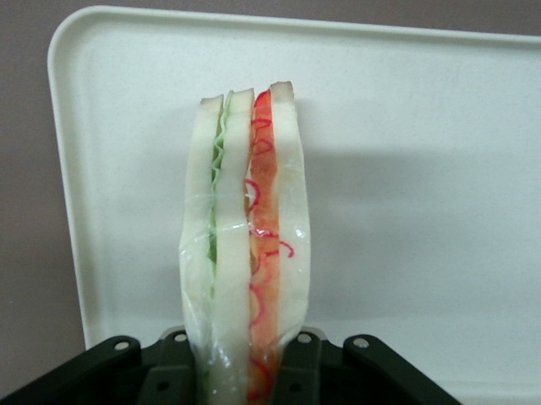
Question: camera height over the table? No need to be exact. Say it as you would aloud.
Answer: Two hundred five millimetres

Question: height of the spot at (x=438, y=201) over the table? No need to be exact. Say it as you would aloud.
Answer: Zero millimetres

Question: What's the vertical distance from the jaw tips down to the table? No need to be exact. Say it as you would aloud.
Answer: Sixty-five millimetres

